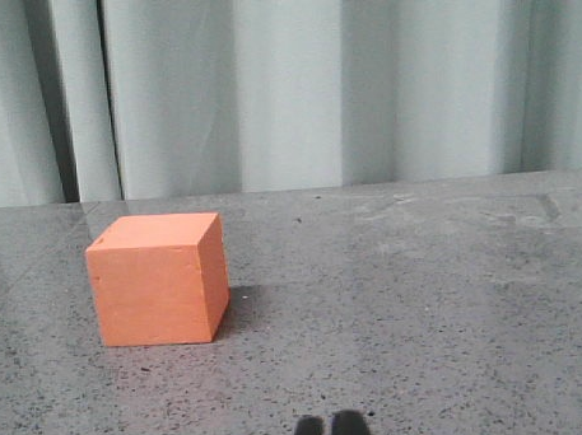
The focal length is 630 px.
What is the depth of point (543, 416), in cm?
27.7
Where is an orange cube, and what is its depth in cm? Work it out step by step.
Position in the image: (158, 270)
Endpoints: (91, 282), (227, 276)
Size in pixels = √((227 − 91)² + (282 − 276)²) = 136 px
Actual size ≈ 7.9 cm
Distance = focal length × actual size ÷ size in pixels = 630 × 7.9 ÷ 136 = 36.6 cm
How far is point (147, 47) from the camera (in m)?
0.601
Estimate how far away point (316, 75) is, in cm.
62.5
